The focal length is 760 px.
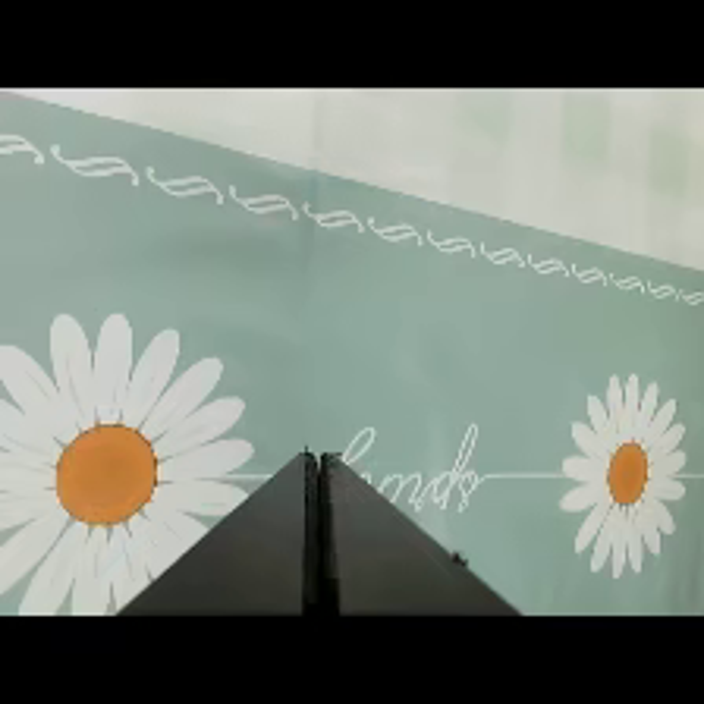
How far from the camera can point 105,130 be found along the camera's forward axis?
0.901ft

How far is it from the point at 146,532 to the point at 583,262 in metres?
0.280

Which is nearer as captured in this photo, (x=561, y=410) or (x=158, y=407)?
(x=158, y=407)

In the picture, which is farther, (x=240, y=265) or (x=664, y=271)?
(x=664, y=271)

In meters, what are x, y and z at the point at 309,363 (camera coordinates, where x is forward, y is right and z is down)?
(0.325, -0.008, -0.001)

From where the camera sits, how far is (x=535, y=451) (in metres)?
0.407

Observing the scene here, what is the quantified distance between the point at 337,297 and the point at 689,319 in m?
0.271

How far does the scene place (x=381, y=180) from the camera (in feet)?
1.131

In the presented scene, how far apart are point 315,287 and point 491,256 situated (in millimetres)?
108

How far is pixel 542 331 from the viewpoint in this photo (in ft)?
1.336

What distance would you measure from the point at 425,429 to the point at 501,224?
11.4 centimetres

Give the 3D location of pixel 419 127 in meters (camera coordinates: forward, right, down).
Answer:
(0.355, 0.043, -0.112)

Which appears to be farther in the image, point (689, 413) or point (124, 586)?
point (689, 413)

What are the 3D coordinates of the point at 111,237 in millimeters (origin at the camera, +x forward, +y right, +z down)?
(277, -79, -47)

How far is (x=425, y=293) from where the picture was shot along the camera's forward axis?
1.185 ft

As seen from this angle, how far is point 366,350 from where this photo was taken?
34.2cm

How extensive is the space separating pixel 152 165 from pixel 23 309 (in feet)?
0.238

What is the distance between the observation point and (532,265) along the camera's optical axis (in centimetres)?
40.1

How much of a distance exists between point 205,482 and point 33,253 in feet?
0.354

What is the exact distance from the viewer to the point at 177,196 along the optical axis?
291 mm

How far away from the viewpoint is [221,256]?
30.1 centimetres
